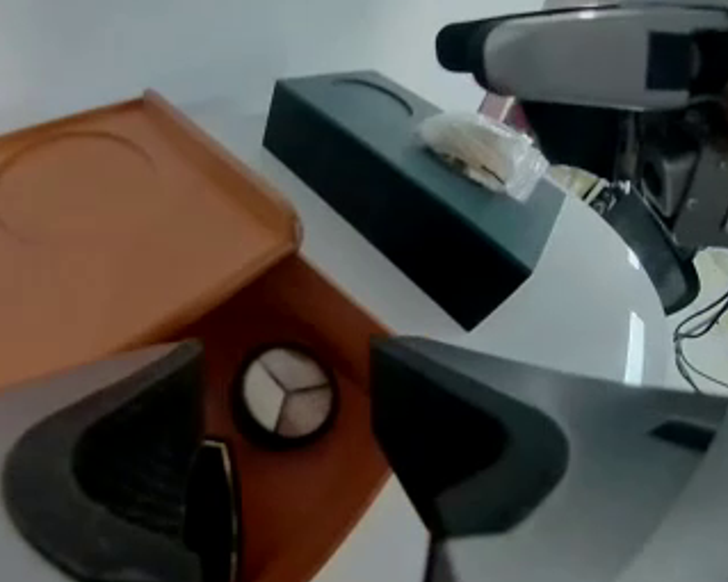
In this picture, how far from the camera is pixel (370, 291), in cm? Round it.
Roughly 25cm.
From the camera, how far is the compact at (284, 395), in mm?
Roughly 157mm.
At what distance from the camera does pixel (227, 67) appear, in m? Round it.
Roughly 0.28m.
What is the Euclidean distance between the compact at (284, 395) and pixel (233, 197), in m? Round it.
Roughly 0.09m.
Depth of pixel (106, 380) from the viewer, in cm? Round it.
Roughly 7cm.
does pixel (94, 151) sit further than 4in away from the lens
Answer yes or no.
Yes.
